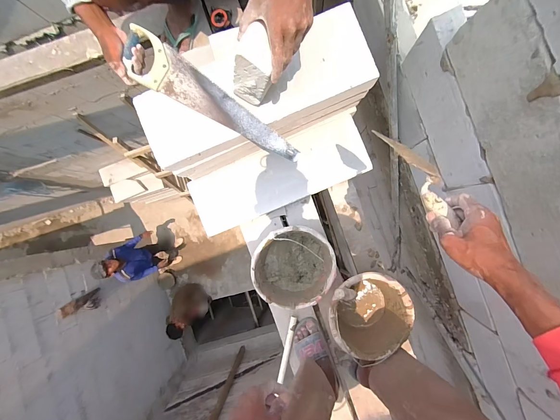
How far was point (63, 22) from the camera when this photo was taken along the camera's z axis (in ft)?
4.19

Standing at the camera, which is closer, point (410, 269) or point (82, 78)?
point (410, 269)

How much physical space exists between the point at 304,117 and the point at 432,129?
0.37 meters

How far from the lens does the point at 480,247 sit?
1.261ft

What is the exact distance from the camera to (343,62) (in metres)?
0.67

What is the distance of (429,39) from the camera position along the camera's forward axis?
65.2 cm

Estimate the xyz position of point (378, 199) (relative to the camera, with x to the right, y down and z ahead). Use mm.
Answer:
(579, -61, 1594)

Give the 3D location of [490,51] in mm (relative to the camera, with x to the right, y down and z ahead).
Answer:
(384, -290, 495)

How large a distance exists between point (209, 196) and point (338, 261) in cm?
52.1

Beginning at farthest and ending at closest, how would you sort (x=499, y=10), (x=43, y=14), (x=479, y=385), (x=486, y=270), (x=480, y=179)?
(x=43, y=14) → (x=479, y=385) → (x=480, y=179) → (x=499, y=10) → (x=486, y=270)

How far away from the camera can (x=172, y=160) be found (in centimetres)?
75.2

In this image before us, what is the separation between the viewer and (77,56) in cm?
112.2

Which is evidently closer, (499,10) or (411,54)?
(499,10)

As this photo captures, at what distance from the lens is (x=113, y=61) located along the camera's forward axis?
2.197ft

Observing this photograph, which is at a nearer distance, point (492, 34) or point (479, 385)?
point (492, 34)

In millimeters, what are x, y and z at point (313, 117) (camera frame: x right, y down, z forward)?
(99, -274, 802)

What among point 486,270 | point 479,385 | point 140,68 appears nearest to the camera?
point 486,270

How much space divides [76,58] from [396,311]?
1587 millimetres

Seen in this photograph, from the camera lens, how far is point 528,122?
18.41 inches

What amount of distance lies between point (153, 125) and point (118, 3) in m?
0.30

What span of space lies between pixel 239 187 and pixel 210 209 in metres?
0.13

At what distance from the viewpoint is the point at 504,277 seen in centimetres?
35.8

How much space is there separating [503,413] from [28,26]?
2486mm
